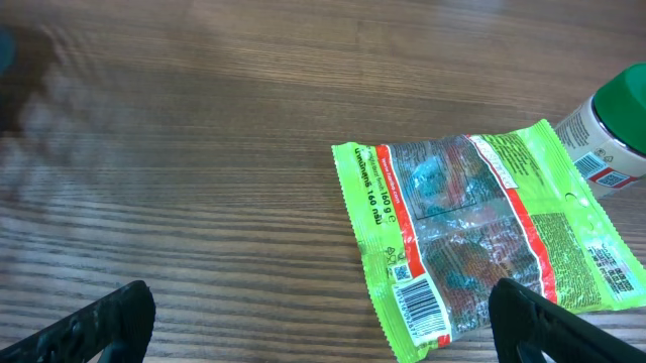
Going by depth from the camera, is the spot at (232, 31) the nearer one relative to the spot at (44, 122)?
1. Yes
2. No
2.
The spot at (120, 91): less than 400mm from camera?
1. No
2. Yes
2.
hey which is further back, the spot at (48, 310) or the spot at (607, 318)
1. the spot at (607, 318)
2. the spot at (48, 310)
1.
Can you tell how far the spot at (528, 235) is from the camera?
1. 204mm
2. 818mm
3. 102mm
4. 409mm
1.
